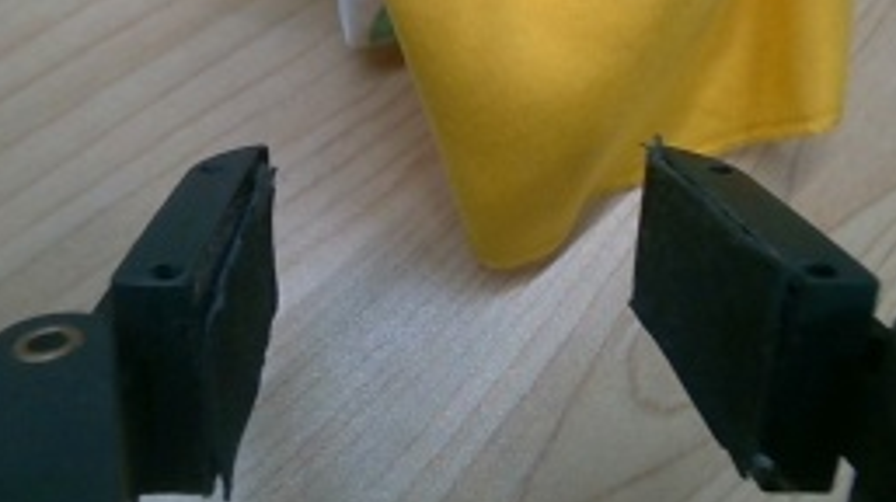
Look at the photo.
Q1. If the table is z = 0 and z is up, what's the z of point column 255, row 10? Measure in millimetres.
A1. Measured up from the table, point column 255, row 10 is at 0 mm.

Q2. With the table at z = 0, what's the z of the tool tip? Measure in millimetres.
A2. To bring its tips level with the table, the hand must descend 27 mm.

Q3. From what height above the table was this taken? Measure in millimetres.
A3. The lens's height over the table is 130 mm.

